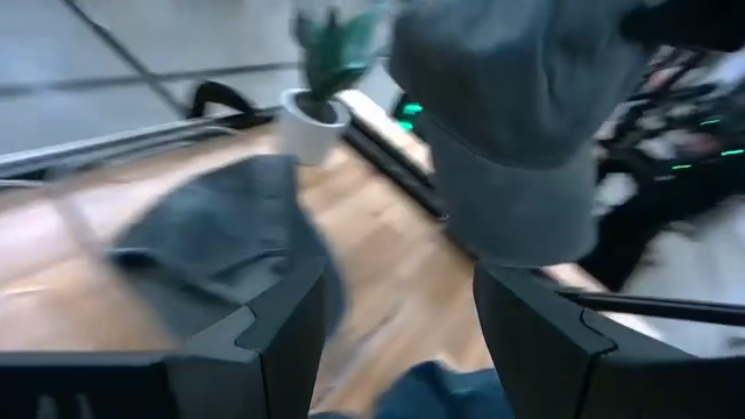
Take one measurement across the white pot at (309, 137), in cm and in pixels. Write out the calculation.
Physical span ~ 9.1 cm
Opposite edges: (280, 118), (338, 139)
Span in the image = sqrt((338 - 280)**2 + (139 - 118)**2) = 62 px
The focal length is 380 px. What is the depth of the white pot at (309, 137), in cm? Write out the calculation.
Depth = focal length * physical span / span in the image = 380 * 9.1 / 62 = 55.8 cm
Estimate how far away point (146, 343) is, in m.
0.319
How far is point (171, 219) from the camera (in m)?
0.353
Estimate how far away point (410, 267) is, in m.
0.545
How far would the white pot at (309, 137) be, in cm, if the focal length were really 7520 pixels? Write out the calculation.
Depth = focal length * physical span / span in the image = 7520 * 9.1 / 62 = 1103.7 cm
